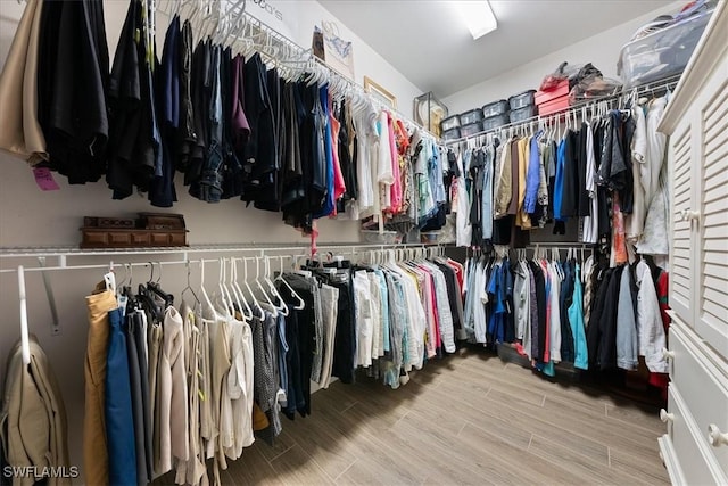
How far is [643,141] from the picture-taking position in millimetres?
1562

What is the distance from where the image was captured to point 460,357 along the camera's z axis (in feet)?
8.02

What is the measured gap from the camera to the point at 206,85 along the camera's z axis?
987 mm

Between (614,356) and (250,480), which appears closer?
(250,480)

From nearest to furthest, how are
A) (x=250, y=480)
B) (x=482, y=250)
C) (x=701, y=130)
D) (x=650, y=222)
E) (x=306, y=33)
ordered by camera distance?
1. (x=701, y=130)
2. (x=250, y=480)
3. (x=650, y=222)
4. (x=306, y=33)
5. (x=482, y=250)

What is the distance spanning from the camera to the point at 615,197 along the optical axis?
5.66ft

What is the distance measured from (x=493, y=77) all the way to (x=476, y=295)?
8.18ft

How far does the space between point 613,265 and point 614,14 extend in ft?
6.96

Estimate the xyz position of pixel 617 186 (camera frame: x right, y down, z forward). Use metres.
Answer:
(1.60, -0.36, 1.63)

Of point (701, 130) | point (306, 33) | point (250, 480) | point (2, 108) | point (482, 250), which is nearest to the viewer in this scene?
point (2, 108)

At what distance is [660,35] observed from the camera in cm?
168

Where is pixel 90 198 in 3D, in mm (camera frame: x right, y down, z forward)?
(-1168, -189, 1101)

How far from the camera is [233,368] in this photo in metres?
1.00

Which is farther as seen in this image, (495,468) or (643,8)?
(643,8)

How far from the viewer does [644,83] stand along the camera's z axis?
175cm

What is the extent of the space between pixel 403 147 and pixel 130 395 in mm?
1962

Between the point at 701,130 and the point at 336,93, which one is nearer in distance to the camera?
the point at 701,130

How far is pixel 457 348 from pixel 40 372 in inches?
110

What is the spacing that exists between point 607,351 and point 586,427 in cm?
53

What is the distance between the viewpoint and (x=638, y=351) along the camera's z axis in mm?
1638

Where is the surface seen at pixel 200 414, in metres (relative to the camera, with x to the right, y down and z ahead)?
(-0.62, 0.66, 0.98)

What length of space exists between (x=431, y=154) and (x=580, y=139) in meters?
1.05

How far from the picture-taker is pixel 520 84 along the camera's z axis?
2.79m
